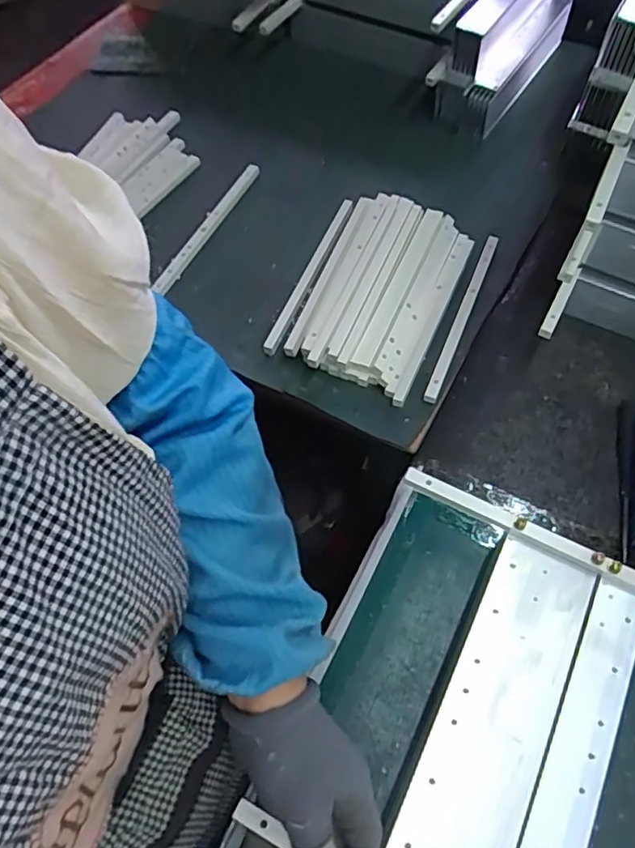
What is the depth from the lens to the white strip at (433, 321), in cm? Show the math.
Opposite edges: (467, 237), (394, 406)
True size across the view ≈ 20.4 cm
Size in pixels = √((467 - 394)² + (406 - 237)²) = 184 px
Focal length ≈ 580 px
Depth = focal length · true size / size in pixels = 580 · 20.4 / 184 = 64.3 cm
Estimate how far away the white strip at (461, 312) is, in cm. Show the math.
Opposite edges: (495, 236), (427, 403)
True size across the view ≈ 20.1 cm
Size in pixels = √((495 - 427)² + (403 - 236)²) = 180 px
Depth = focal length · true size / size in pixels = 580 · 20.1 / 180 = 64.8 cm
